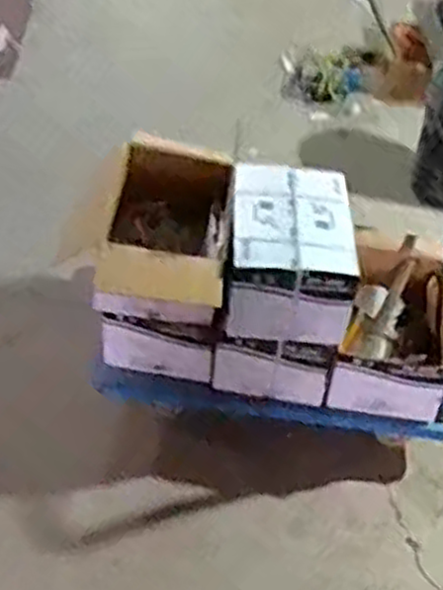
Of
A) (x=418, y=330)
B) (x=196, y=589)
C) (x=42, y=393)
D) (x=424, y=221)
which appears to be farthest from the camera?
(x=424, y=221)

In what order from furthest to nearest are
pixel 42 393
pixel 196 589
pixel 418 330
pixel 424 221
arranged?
pixel 424 221 → pixel 42 393 → pixel 418 330 → pixel 196 589

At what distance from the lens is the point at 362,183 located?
2718 mm

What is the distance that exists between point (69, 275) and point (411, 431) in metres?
1.006

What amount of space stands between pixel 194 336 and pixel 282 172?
0.408m

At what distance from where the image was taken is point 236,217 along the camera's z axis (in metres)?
1.588

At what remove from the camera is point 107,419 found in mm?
2102

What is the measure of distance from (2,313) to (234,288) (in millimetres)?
840

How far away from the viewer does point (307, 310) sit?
153.6 cm

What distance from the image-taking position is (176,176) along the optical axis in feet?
5.816

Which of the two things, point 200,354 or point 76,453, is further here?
point 76,453

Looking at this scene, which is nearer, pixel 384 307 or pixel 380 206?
pixel 384 307

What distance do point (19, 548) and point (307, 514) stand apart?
61.2 centimetres

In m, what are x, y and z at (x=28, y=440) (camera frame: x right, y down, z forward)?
(-0.510, 0.387, 2.099)

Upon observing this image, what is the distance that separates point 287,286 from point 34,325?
89.7cm

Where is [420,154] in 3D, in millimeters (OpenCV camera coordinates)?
(665, -470, 2516)

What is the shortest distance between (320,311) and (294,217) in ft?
0.678

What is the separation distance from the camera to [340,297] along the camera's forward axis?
150.3 centimetres

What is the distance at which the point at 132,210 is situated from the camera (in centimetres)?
176.7

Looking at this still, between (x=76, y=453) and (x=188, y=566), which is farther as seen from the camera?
(x=76, y=453)

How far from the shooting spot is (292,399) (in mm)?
1733

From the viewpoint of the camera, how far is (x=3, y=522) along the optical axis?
1689 mm

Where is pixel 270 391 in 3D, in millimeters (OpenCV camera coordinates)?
(110, 217, 1716)
